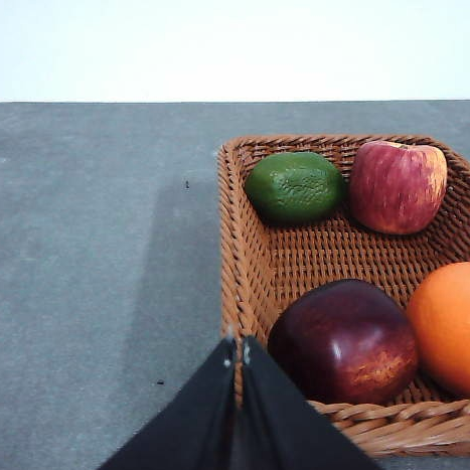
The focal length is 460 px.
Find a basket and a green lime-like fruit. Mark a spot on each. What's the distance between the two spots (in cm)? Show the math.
Basket: pixel (273, 266), depth ≈ 33.4 cm
Green lime-like fruit: pixel (291, 186), depth ≈ 35.0 cm
Difference in the image plane ≈ 6.2 cm
Depth difference = 35.0 − 33.4 = 1.6 cm
Straight-line distance = √(difference in the image plane² + depth difference²) = √(6.2² + 1.6²) = 6.4 cm
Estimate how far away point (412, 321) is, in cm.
23.4
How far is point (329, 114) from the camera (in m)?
0.676
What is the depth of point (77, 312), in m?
0.308
